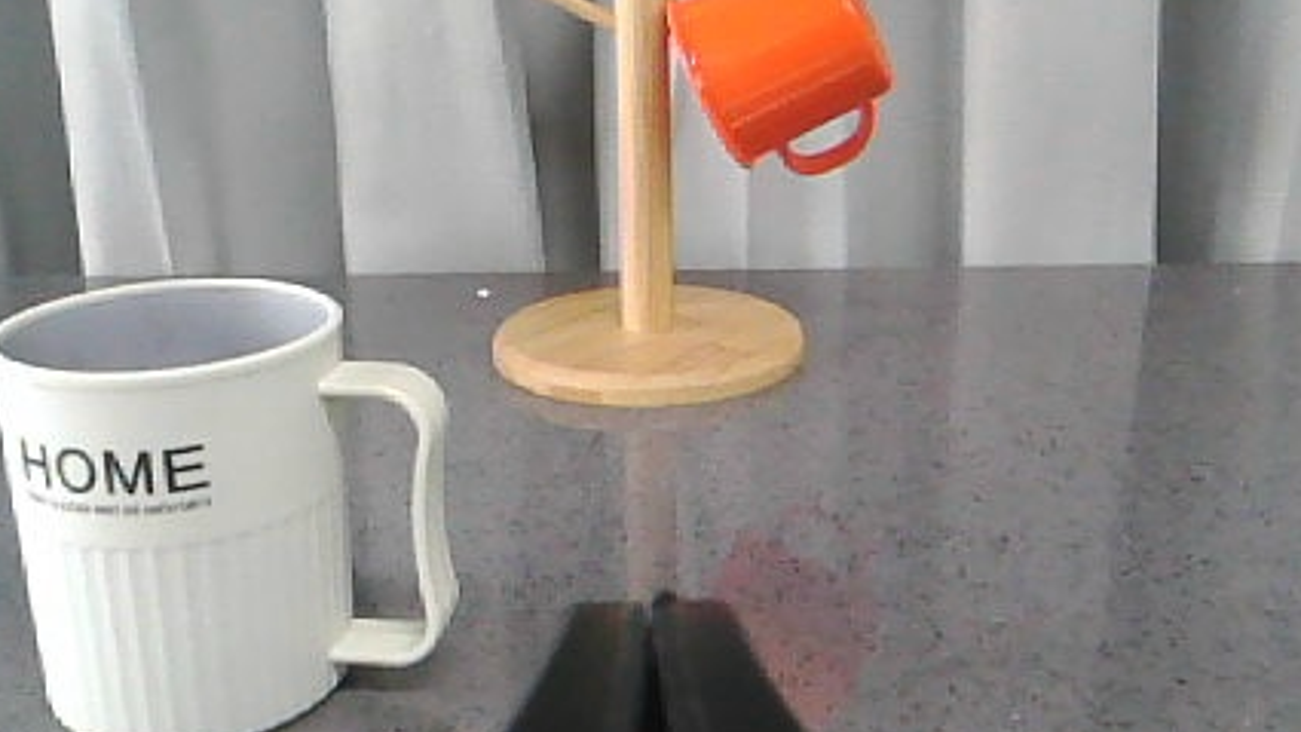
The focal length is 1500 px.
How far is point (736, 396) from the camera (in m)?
0.59
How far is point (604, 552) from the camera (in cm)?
46.3
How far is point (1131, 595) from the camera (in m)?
0.43
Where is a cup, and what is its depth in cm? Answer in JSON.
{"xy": [209, 509], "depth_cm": 34.2}
